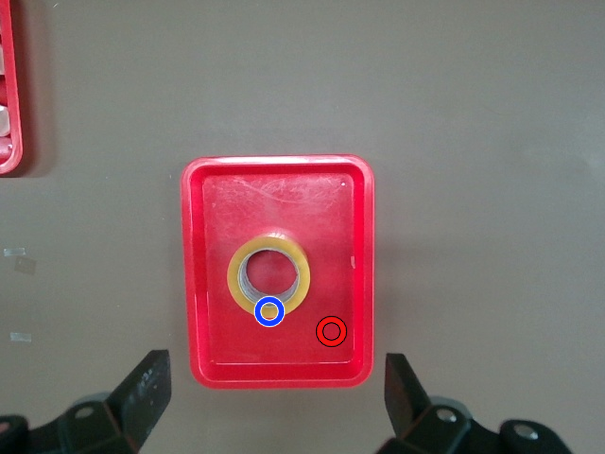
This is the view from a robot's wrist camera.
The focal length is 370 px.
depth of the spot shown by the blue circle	50 cm
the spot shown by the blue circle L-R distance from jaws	left 3 cm
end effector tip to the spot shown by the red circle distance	40 cm
